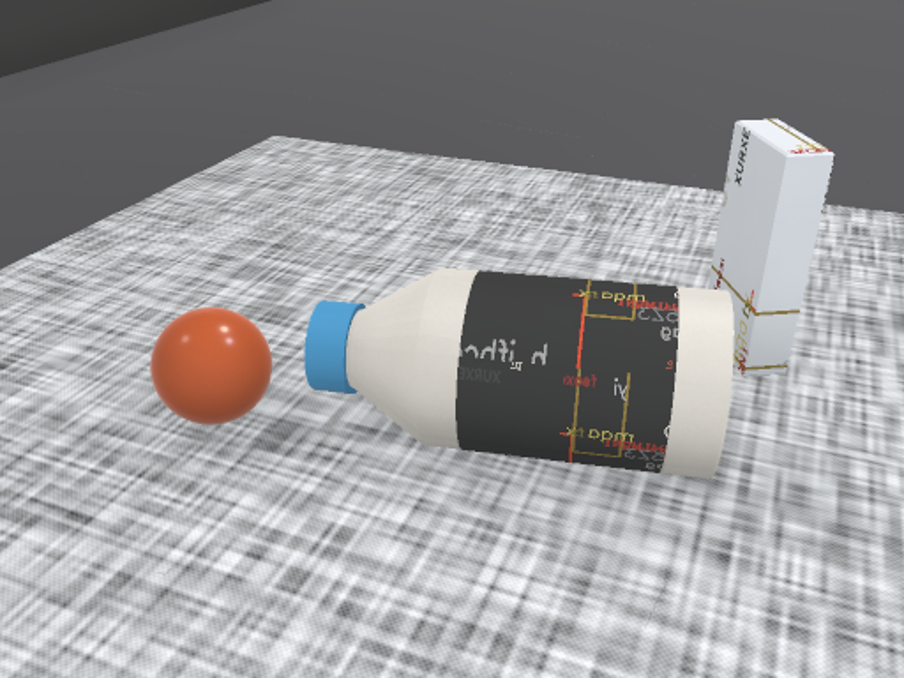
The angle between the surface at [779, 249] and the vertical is 0°.
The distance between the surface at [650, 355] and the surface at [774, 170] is 9 cm.
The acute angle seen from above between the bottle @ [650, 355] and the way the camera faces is 79°.
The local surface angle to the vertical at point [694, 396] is 24°.
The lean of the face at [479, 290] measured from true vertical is 80°.
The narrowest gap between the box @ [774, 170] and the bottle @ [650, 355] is 3 cm.
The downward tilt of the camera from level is 30°.
